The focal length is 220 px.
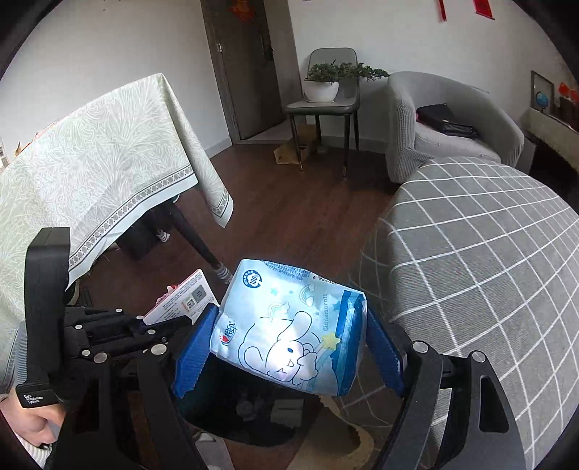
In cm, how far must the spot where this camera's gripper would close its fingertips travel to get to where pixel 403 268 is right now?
7.6

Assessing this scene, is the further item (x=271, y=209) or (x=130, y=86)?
(x=271, y=209)

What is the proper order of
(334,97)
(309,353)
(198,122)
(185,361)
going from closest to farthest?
(185,361)
(309,353)
(334,97)
(198,122)

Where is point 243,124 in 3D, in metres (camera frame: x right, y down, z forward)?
(-0.490, -1.286, 2.105)

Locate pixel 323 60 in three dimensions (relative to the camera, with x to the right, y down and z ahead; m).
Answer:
(0.236, -1.251, 1.118)

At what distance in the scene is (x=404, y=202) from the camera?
17.9cm

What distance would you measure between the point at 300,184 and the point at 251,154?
2.505 ft

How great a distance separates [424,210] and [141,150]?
0.486 meters

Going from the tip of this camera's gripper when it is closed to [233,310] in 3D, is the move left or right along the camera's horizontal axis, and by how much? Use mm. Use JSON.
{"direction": "left", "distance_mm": 29}

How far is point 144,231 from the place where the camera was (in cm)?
96.2

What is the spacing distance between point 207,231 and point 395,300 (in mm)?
1065

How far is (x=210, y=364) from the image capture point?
1.343 feet

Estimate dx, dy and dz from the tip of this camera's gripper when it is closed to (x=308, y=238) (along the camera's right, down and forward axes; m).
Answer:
(0.080, -0.061, 0.800)

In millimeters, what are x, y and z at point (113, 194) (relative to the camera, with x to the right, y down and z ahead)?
(-348, -99, 331)

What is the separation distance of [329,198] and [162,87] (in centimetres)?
93.0

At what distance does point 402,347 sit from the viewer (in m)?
0.073

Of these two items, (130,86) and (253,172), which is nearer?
(130,86)

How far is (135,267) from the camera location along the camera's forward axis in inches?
37.46

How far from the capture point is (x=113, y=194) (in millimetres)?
332

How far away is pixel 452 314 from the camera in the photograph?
10.0 cm

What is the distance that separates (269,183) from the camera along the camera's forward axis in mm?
1338

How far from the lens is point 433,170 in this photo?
0.215 metres

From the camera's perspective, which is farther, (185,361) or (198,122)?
(198,122)

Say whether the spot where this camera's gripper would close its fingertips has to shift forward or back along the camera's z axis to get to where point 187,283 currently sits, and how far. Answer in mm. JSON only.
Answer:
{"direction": "forward", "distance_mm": 76}

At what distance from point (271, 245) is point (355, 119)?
1.086m

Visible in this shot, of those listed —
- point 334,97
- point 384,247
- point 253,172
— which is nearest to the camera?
point 384,247

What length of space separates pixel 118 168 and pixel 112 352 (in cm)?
37.8
